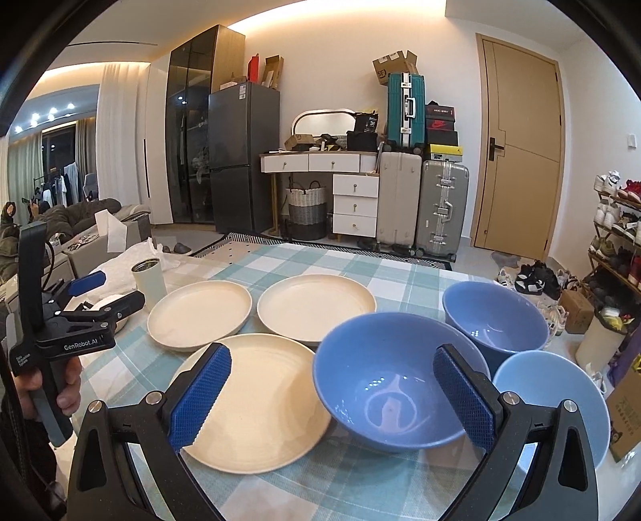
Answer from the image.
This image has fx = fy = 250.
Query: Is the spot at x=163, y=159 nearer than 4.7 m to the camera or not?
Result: yes
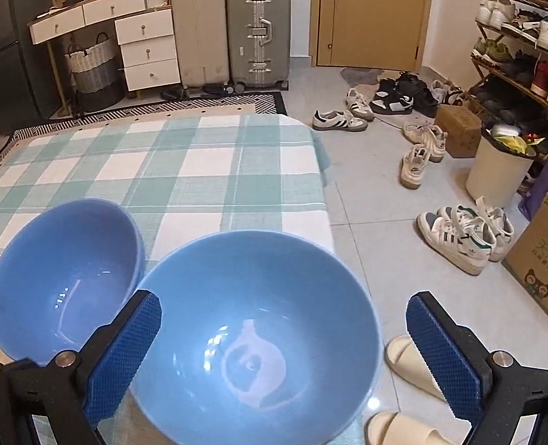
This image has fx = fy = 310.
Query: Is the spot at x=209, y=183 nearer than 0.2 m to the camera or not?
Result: no
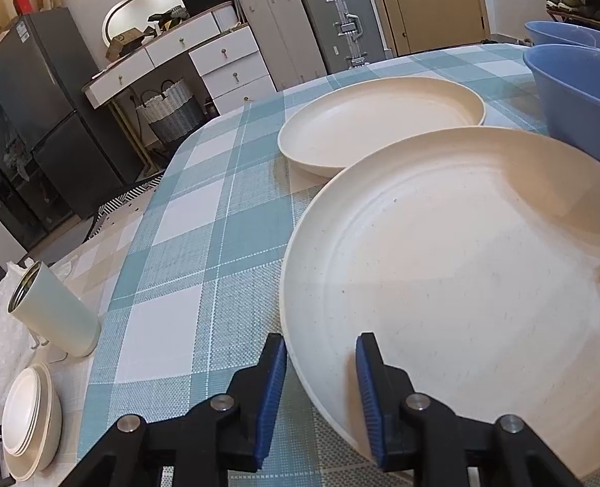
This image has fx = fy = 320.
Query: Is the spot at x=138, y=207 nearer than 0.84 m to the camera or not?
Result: no
